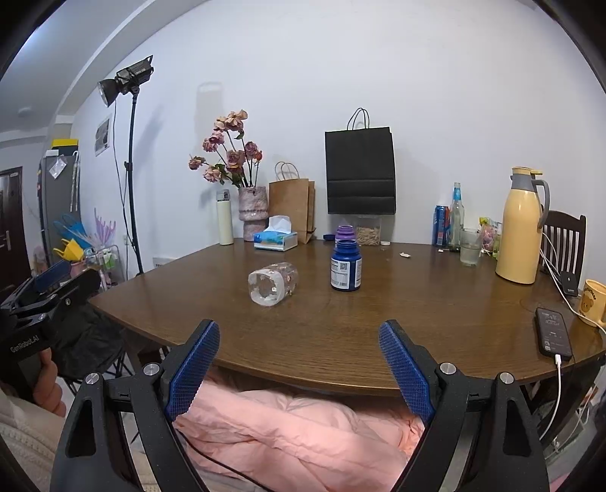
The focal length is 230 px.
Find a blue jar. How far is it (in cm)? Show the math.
Location: (345, 262)
Edges: (345, 291), (347, 240)
Span in pixels = √((347 - 345)² + (291 - 240)²) = 51 px
Real span ≈ 10.4 cm
Distance = focal length · real span / span in pixels = 230 · 10.4 / 51 = 46.9 cm
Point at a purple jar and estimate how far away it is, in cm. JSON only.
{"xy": [345, 231], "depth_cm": 66.3}
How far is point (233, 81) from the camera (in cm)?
92.2
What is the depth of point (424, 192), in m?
0.827
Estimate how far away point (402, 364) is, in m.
0.082
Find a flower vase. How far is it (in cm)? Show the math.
Location: (253, 205)
Edges: (239, 214), (268, 213)
Span in pixels = √((268 - 239)² + (214 - 213)²) = 29 px
Real span ≈ 12.8 cm
Distance = focal length · real span / span in pixels = 230 · 12.8 / 29 = 101.5 cm
